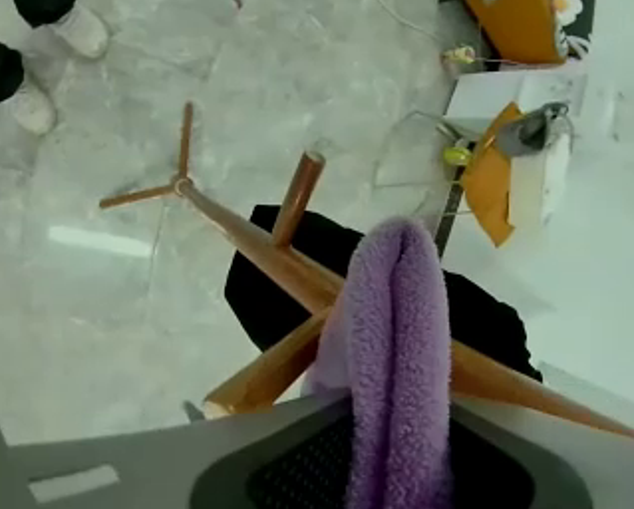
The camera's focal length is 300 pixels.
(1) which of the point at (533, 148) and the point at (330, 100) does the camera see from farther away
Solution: the point at (330, 100)
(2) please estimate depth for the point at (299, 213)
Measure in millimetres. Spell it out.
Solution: two hundred thirty-two millimetres
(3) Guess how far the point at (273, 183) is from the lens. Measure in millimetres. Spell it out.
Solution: one thousand seventy-one millimetres
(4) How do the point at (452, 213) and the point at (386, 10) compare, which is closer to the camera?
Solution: the point at (386, 10)
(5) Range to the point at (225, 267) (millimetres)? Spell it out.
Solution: one thousand sixty-six millimetres
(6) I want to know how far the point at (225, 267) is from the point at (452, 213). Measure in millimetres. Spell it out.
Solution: one thousand two hundred twenty-one millimetres
